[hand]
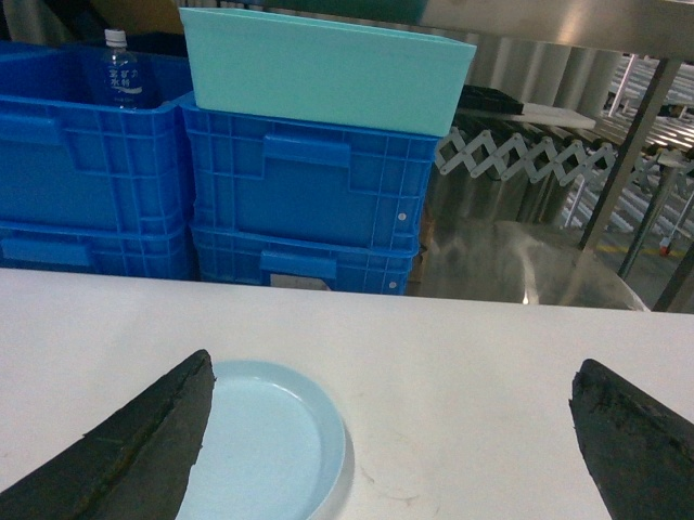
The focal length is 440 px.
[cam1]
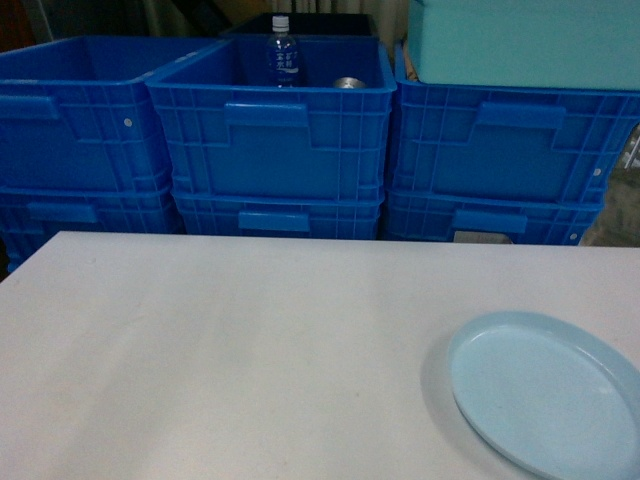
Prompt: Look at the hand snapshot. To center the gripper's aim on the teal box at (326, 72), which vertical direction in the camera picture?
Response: up

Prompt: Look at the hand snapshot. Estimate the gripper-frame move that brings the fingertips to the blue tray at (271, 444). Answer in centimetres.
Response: left by 8.2 cm, down by 24.1 cm, forward by 16.5 cm

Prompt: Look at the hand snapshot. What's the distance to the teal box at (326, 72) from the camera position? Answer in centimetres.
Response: 47.0 cm

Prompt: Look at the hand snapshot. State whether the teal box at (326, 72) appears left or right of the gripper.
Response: left

